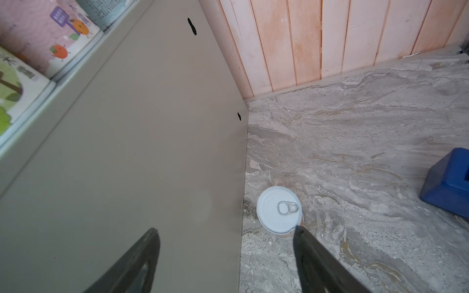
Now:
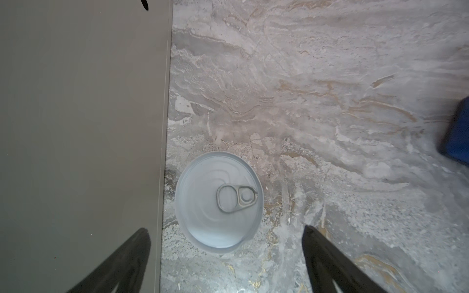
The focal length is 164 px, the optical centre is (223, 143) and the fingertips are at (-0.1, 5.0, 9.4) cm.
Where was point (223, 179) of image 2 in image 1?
[280, 198]
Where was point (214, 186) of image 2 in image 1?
[276, 202]
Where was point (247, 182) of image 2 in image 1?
[293, 201]
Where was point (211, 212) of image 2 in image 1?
[275, 214]
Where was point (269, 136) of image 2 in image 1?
[307, 184]
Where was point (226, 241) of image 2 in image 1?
[283, 228]
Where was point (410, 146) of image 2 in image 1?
[400, 194]
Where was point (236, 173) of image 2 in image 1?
[287, 196]
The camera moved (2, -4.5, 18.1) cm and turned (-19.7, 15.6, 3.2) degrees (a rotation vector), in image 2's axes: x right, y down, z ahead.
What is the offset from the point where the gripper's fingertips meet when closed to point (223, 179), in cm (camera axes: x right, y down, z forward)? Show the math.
Same point in image 1: (280, 198)
Lens distortion: small, but non-square pixels can throw off triangulation
Estimated depth ≈ 13.7 cm
Right of the camera ≈ 0.0 cm
Down from the camera ≈ 2.8 cm
Offset = (right, down, depth) - fingertips = (0.0, 2.8, 13.7) - (-0.1, 5.0, 9.4) = (0.1, -2.2, 4.3) cm
Is that point where the fingertips would close? no
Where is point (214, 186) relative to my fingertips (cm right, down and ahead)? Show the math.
Same point in image 1: (276, 202)
Lens distortion: small, but non-square pixels can throw off triangulation
Estimated depth ≈ 13.7 cm
Right of the camera ≈ -0.8 cm
Down from the camera ≈ 3.4 cm
Offset = (right, down, depth) - fingertips = (-0.8, 3.4, 13.7) - (-0.1, 5.0, 9.4) = (-0.7, -1.6, 4.3) cm
Is that point where the fingertips would close? no
